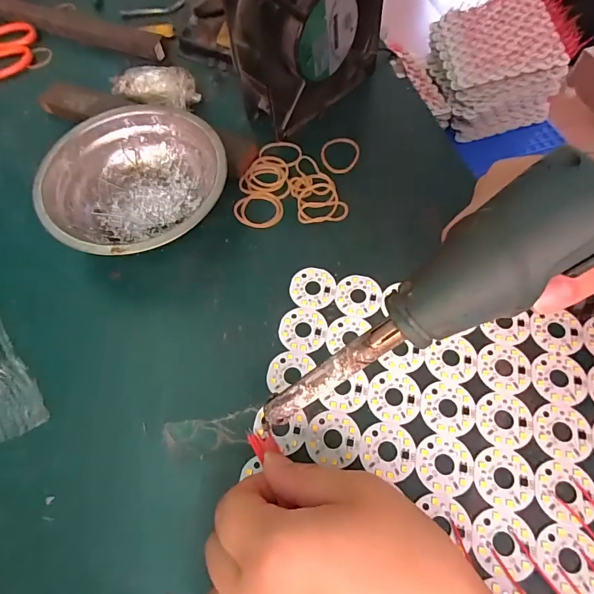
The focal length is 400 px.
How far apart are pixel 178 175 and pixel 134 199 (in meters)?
0.040

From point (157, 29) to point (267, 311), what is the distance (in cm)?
34.2

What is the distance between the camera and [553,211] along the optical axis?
0.135 meters

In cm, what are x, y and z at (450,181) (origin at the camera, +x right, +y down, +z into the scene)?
(11.5, -8.6, 29.7)

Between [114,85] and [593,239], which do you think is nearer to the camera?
[593,239]

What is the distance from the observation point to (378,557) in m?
0.143

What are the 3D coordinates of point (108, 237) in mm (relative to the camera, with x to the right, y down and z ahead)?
(-138, -43, 292)

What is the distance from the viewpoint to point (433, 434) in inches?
8.86

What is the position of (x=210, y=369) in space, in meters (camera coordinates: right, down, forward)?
(-0.054, 0.046, 0.251)

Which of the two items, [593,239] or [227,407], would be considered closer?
[593,239]

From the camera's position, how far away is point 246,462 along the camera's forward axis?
0.224m

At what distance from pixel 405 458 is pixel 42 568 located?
19.9cm

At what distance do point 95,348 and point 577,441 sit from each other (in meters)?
0.291

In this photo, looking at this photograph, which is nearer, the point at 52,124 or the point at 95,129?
the point at 95,129

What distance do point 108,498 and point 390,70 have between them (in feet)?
1.318

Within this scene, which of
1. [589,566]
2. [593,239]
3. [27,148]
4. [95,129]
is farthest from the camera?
[27,148]

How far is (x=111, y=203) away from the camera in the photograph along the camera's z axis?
0.312m

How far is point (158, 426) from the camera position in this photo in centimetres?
23.5

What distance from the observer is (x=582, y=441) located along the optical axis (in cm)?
21.8

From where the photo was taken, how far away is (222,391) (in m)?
0.244

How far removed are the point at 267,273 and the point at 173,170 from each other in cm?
12.4

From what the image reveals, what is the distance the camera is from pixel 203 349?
0.843 ft

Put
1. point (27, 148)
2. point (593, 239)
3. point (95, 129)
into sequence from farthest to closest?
point (27, 148) > point (95, 129) > point (593, 239)
